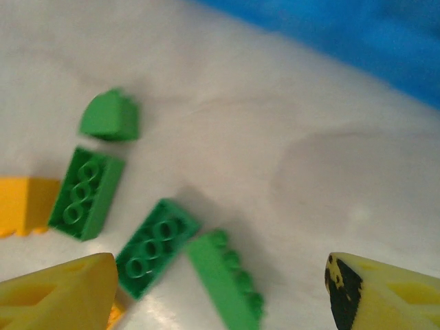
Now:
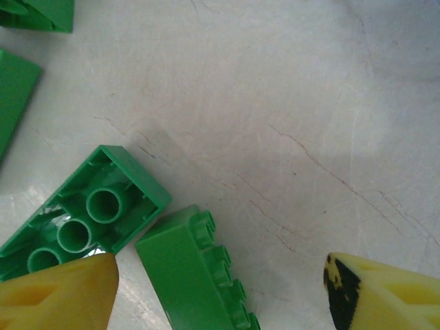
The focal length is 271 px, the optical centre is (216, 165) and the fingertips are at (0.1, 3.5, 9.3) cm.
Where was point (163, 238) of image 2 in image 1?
[199, 246]
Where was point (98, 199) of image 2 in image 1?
[160, 228]
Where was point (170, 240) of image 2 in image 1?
[201, 245]
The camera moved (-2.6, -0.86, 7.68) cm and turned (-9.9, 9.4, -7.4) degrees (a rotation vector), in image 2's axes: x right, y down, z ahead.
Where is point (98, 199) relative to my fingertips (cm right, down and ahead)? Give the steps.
Same point in image 1: (160, 228)
Lens distortion: small
With the camera's turn undone = (160, 228) rotated by (9.9, -9.4, 7.4) degrees = (108, 171)
Shift in y = 171 - 199 = -28 px
Pixels from centre = 171 - 165 = 6 px
Depth = (focal length * move down - pixels from centre * move ahead) / shift = (271 * (-0.86) - 6 * 7.68) / (-28) = (-233.06 - 46.08) / (-28) = -279.14 / (-28) = 10.0 cm
Right of the camera = (x - centre x) * depth / focal length = (98 - 216) * 10.0 / 271 = -4.4 cm
Down from the camera = (y - centre y) * depth / focal length = (199 - 165) * 10.0 / 271 = 1.3 cm
From the fingertips = (right, down, depth) - fingertips = (-4.4, 1.3, 10.0) - (0.1, 3.5, 9.3) = (-4.5, -2.2, 0.7) cm
Between the fingers? no
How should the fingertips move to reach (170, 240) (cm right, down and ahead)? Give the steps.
Same point in image 1: (201, 245)
Lens distortion: small
With the camera's turn undone = (201, 245) rotated by (9.9, -9.4, 7.4) degrees = (150, 192)
Shift in y = 192 - 240 = -48 px
Pixels from centre = 192 - 165 = 27 px
Depth = (focal length * move down - pixels from centre * move ahead) / shift = (271 * (-0.86) - 27 * 7.68) / (-48) = (-233.06 - 207.36) / (-48) = -440.42 / (-48) = 9.2 cm
Right of the camera = (x - centre x) * depth / focal length = (170 - 216) * 9.2 / 271 = -1.6 cm
Down from the camera = (y - centre y) * depth / focal length = (240 - 165) * 9.2 / 271 = 2.5 cm
From the fingertips = (right, down, depth) - fingertips = (-1.6, 2.5, 9.2) - (0.1, 3.5, 9.3) = (-1.7, -1.0, -0.1) cm
Between the fingers? yes
